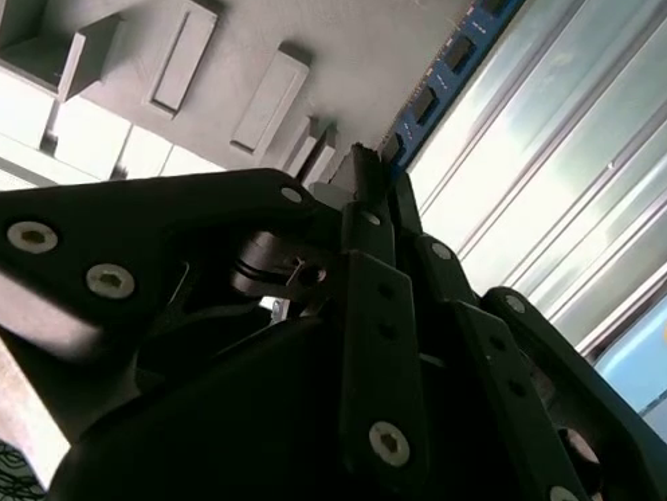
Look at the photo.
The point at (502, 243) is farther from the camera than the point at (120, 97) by 5 cm.
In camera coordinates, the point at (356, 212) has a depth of 13 cm.
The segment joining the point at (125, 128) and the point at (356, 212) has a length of 20 cm.
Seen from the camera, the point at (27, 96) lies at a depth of 27 cm.
